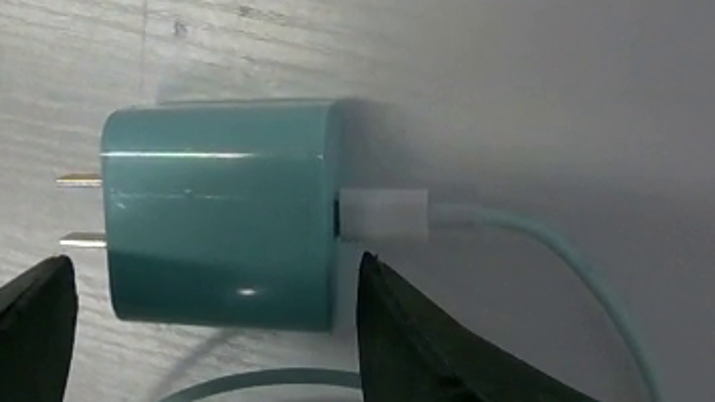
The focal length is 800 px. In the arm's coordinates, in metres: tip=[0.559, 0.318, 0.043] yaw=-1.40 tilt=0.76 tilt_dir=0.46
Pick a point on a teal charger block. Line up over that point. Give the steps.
Teal charger block: at (217, 190)
Spot straight below the gripper: (212, 276)
Error right in the picture: about 0.003 m
Error up in the picture: about 0.018 m
Picture right, in the arm's axes = (cos(yaw), sin(yaw)) = (cos(-1.40), sin(-1.40)) = (0.170, -0.985)
Picture up, in the arm's axes = (-sin(yaw), cos(yaw)) = (0.985, 0.170)
Move = error right * picture right + error up * picture up = 0.003 * (0.170, -0.985) + 0.018 * (0.985, 0.170) = (0.018, 0.000) m
New position = tip + move = (0.559, 0.318) + (0.018, 0.000) = (0.577, 0.318) m
Length of the move = sqrt(0.018^2 + 0.000^2) = 0.018 m
Already lined up (within 0.02 m)? 0.018 < 0.02, so yes
